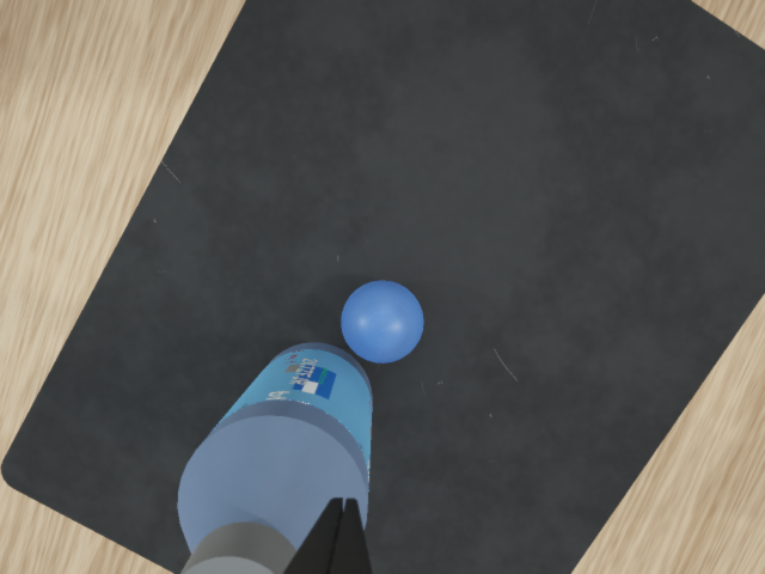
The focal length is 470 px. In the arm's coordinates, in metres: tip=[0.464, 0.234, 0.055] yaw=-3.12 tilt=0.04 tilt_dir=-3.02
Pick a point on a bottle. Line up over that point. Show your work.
Bottle: pixel (277, 463)
Where the gripper would land: (363, 355)
Offset right in the picture ≈ -0.022 m
Offset up in the picture ≈ -0.012 m
Picture right, in the arm's axes = (cos(yaw), sin(yaw)) = (cos(-3.12), sin(-3.12)) = (-1.000, -0.022)
Picture up, in the arm's axes = (-sin(yaw), cos(yaw)) = (0.022, -1.000)
Move = offset right × picture right + offset up × picture up = -0.022 × (-1.000, -0.022) + (-0.012) × (0.022, -1.000) = (0.022, 0.012) m
Goal = tip + move = (0.464, 0.234) + (0.022, 0.012) = (0.486, 0.246) m
Distance to move = √(0.022² + 0.012²) = 0.025 m
Lined up to begin with (within 0.02 m)? 0.025 ≥ 0.02, so no
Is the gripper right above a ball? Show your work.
Ball: pixel (381, 322)
Where the gripper would land: (363, 355)
Offset right in the picture ≈ 0.008 m
Offset up in the picture ≈ 0.017 m
Picture right, in the arm's axes = (cos(yaw), sin(yaw)) = (cos(-3.12), sin(-3.12)) = (-1.000, -0.022)
Picture up, in the arm's axes = (-sin(yaw), cos(yaw)) = (0.022, -1.000)
Move = offset right × picture right + offset up × picture up = 0.008 × (-1.000, -0.022) + 0.017 × (0.022, -1.000) = (-0.008, -0.017) m
Goal = tip + move = (0.464, 0.234) + (-0.008, -0.017) = (0.456, 0.217) m
Distance to move = √((-0.008)² + (-0.017)²) = 0.019 m
Lined up (within 0.02 m)? 0.019 < 0.02, so yes
